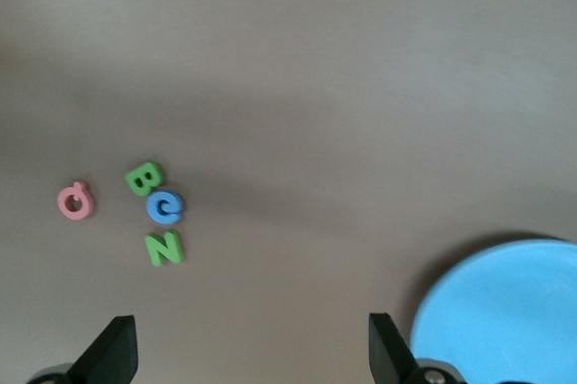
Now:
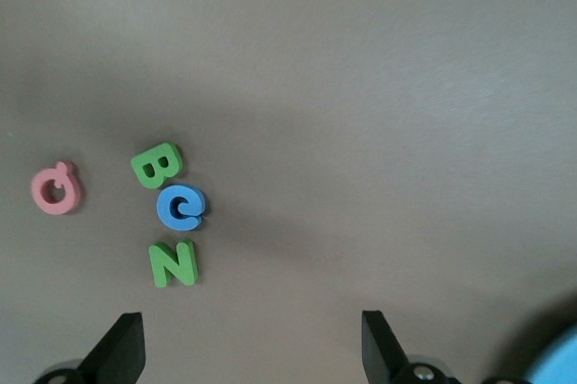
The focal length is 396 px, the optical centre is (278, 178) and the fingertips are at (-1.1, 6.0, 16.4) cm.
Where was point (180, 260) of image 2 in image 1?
[168, 245]
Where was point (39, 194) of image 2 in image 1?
[63, 206]
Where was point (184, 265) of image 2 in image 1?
[171, 248]
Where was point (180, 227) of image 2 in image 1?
[166, 221]
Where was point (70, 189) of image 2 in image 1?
[85, 201]
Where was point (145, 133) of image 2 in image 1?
[134, 155]
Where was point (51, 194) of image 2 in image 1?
[72, 205]
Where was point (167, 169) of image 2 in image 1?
[151, 181]
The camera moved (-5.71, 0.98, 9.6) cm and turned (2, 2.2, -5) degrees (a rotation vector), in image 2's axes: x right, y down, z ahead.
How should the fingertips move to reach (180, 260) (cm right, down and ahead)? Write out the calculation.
In image 1: (168, 245)
Lens distortion: small
Corrected for the turn = (168, 245) rotated by (-2, -2.2, 5) degrees = (145, 249)
Shift in x = 145 - 180 = -35 px
Pixels from centre = 145 - 278 = -133 px
Depth = (focal length × move right - pixels from centre × move ahead) / shift = (396 × (-5.71) - (-133) × 9.6) / (-35) = (-2261.16 - (-1276.8)) / (-35) = -984.36 / (-35) = 28.1 cm
Right of the camera = (x - centre x) × depth / focal length = (180 - 278) × 28.1 / 396 = -7.0 cm
Down from the camera = (y - centre y) × depth / focal length = (260 - 178) × 28.1 / 396 = 5.8 cm
Offset = (right, down, depth) - fingertips = (-7.0, 5.8, 28.1) - (-1.1, 6.0, 16.4) = (-5.9, -0.2, 11.7) cm
If I closed now, would that point be between the fingertips? no
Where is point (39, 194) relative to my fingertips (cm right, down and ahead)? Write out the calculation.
In image 1: (63, 206)
Lens distortion: small
Corrected for the turn = (63, 206) rotated by (-2, -2.2, 5) degrees = (40, 201)
Shift in y = 201 - 194 = 7 px, too small to triangulate
Estimated depth ≈ 27.4 cm
Right of the camera ≈ -16.8 cm
Down from the camera ≈ 1.1 cm
Offset = (right, down, depth) - fingertips = (-16.8, 1.1, 27.4) - (-1.1, 6.0, 16.4) = (-15.7, -4.9, 11.0) cm
If I closed now, would that point be between the fingertips? no
